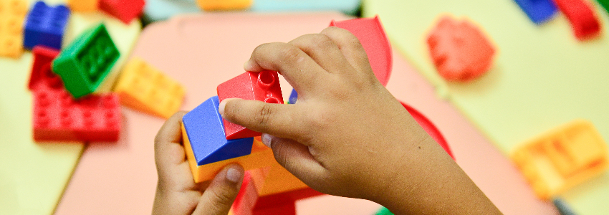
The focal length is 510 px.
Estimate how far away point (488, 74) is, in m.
0.42
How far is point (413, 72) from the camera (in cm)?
42.0
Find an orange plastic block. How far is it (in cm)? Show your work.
Location: (562, 158)
Endpoints: (522, 173), (605, 142)
Apparent span = √((605 − 522)² + (173 − 142)²) = 89 px
Actual span ≈ 6.5 cm
Depth = focal length × actual span / apparent span = 510 × 6.5 / 89 = 37.2 cm
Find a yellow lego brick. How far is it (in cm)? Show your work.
Location: (218, 165)
Endpoints: (188, 161), (276, 163)
Apparent span = √((276 − 188)² + (163 − 161)²) = 88 px
Actual span ≈ 4.7 cm
Depth = focal length × actual span / apparent span = 510 × 4.7 / 88 = 27.2 cm
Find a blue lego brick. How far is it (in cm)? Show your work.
Location: (212, 135)
Endpoints: (190, 111), (233, 158)
Apparent span = √((233 − 190)² + (158 − 111)²) = 64 px
Actual span ≈ 3.2 cm
Depth = focal length × actual span / apparent span = 510 × 3.2 / 64 = 25.5 cm
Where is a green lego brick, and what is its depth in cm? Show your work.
Location: (87, 61)
Endpoints: (66, 89), (107, 31)
Apparent span = √((107 − 66)² + (89 − 31)²) = 71 px
Actual span ≈ 4.6 cm
Depth = focal length × actual span / apparent span = 510 × 4.6 / 71 = 33.0 cm
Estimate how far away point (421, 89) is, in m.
0.41
